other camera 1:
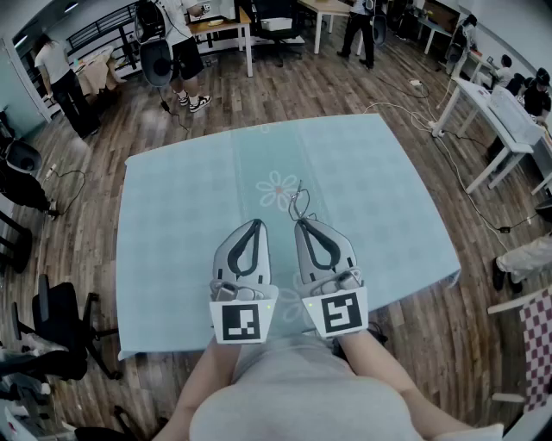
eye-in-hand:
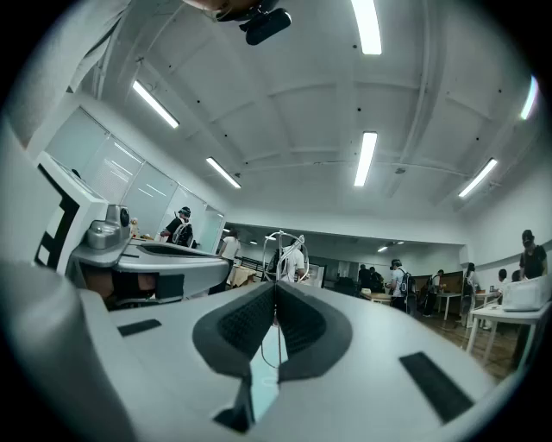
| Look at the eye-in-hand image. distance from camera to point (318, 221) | 3.61 m |
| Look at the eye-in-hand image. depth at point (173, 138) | 2.70 m |
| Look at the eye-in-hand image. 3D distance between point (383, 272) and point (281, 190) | 5.00 m |
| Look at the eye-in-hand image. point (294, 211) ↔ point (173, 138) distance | 4.14 m |
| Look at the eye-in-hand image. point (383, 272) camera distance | 3.88 m |
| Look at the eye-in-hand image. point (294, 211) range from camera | 3.95 m |
